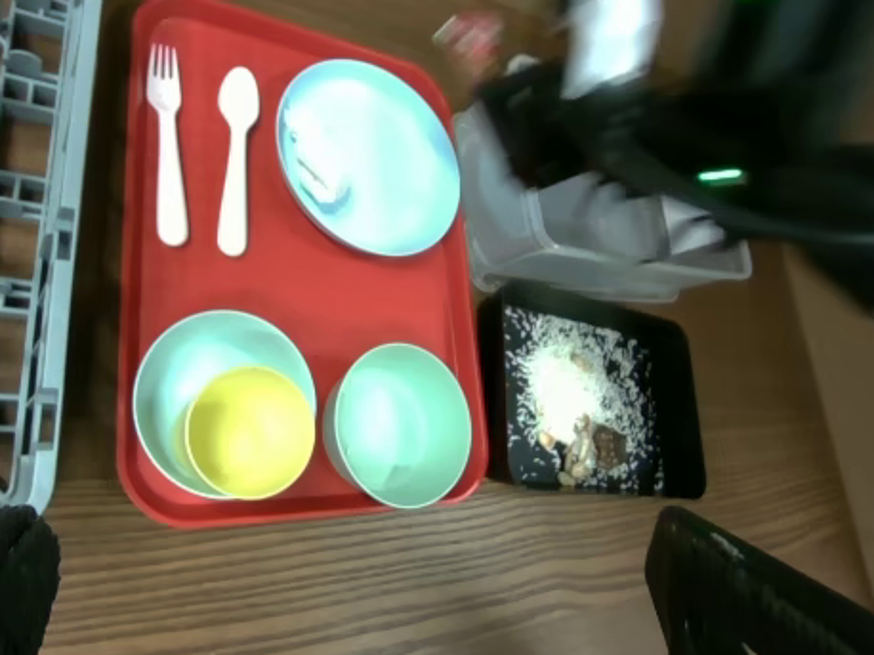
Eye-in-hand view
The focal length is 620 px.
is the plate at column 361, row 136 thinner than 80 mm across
no
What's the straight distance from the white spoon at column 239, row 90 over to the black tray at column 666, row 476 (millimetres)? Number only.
555
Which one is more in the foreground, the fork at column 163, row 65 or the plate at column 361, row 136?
fork
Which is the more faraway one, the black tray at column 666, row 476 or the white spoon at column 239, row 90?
black tray
